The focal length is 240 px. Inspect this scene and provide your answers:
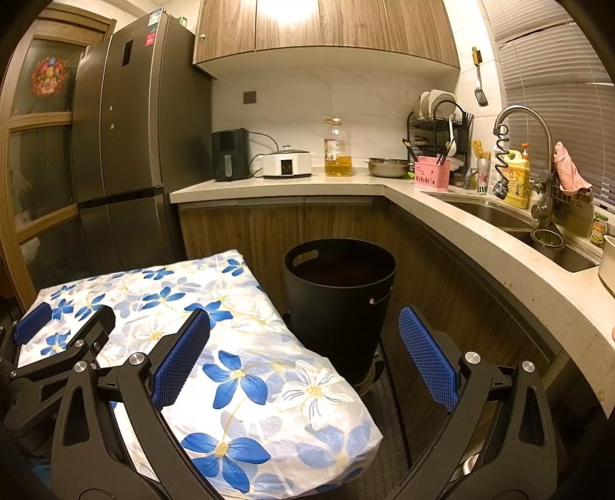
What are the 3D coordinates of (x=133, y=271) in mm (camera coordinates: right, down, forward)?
(-505, 80, 553)

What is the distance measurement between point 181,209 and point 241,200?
12.45 inches

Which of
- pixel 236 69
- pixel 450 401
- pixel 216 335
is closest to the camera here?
pixel 450 401

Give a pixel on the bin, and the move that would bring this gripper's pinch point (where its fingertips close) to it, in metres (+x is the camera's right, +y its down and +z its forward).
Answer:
[340,300], offset (0.057, 0.053, 0.235)

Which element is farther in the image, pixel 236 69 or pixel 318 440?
pixel 236 69

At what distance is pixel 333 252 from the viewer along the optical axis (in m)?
0.572

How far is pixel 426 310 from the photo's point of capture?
0.571 m

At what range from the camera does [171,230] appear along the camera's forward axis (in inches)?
39.36

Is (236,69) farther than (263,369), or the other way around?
(236,69)

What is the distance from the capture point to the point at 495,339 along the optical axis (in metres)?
0.274

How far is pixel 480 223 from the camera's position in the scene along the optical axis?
389mm

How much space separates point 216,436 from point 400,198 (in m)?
0.778

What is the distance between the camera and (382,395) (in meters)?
0.801

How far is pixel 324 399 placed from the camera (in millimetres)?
252

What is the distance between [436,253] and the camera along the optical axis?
53.2 cm

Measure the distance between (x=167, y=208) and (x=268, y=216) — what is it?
49.5 centimetres

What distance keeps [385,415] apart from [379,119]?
162.9 centimetres

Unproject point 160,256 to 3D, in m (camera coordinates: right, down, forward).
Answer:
(-0.686, 0.058, 0.966)
